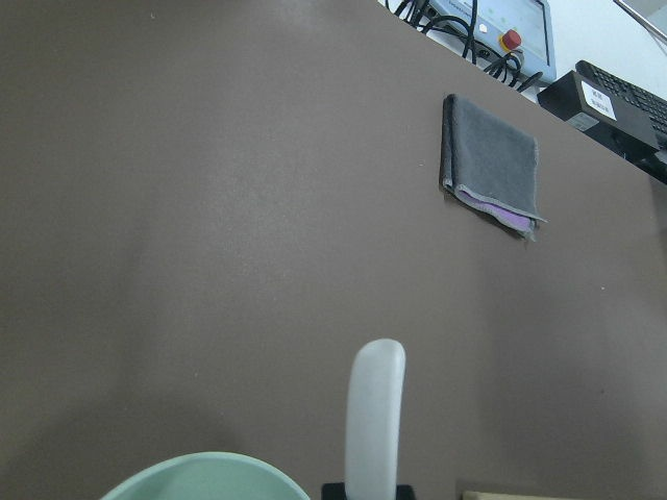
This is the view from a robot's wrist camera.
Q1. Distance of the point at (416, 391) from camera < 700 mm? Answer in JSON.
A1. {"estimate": true}

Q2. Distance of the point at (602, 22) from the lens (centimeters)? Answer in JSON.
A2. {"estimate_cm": 111.3}

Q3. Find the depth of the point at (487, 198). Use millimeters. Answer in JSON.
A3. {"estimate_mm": 466}

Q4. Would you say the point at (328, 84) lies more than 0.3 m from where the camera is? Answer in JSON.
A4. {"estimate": true}

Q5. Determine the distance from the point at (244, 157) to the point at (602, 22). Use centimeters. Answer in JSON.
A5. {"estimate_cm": 112.6}

